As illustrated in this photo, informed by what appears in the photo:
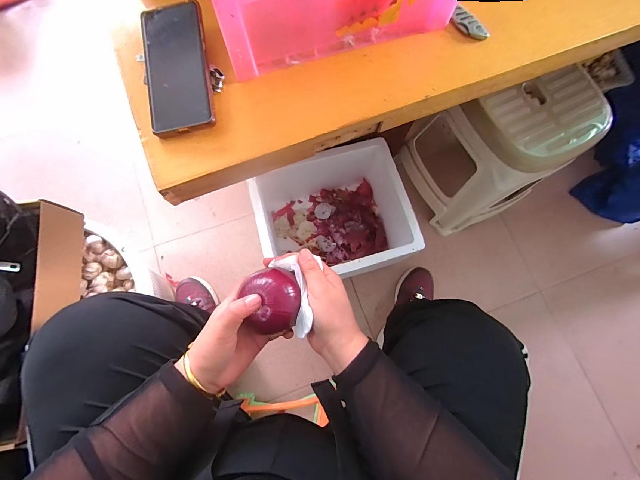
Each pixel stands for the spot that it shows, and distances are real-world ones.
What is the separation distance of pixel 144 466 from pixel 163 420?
3.5cm

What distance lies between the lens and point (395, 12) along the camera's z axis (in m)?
0.335

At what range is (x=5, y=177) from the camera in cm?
80.2

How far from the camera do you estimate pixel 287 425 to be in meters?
0.322

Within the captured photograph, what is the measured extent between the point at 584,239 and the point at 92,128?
5.127 feet

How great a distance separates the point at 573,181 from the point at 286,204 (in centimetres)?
88.4

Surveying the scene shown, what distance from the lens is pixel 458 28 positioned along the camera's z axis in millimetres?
366

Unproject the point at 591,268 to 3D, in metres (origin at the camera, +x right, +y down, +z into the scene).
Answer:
(0.805, 0.085, 0.808)

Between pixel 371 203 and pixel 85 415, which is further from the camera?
pixel 371 203

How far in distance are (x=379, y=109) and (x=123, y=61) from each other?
32.8cm

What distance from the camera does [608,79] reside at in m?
0.743

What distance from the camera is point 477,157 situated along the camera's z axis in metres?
0.570

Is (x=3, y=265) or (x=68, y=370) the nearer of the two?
(x=68, y=370)

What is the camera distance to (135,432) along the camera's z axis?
251mm

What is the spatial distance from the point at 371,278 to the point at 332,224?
19.3 cm

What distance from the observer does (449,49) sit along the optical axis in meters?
0.363

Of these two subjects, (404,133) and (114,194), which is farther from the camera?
(114,194)

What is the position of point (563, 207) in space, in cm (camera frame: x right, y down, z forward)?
(74.0, -9.9, 82.7)

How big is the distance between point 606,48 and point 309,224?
2.072 ft

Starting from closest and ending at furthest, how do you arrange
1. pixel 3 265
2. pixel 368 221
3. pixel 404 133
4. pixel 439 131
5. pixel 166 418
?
pixel 166 418
pixel 3 265
pixel 404 133
pixel 368 221
pixel 439 131

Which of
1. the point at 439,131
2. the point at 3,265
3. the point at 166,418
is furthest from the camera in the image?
the point at 439,131

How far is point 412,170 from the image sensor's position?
76.8cm

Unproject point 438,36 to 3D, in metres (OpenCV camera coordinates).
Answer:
(0.159, -0.274, 0.367)
